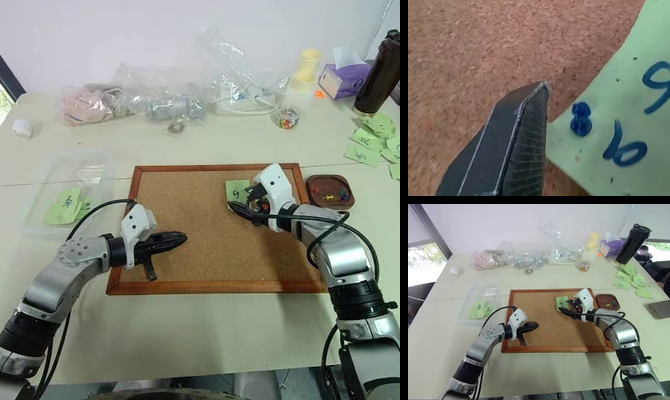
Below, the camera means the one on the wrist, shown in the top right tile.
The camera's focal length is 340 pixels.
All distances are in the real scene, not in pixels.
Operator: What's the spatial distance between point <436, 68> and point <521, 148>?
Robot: About 8.4 cm
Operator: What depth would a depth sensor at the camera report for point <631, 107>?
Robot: About 11.7 cm
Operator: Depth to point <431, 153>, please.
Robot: About 12.6 cm
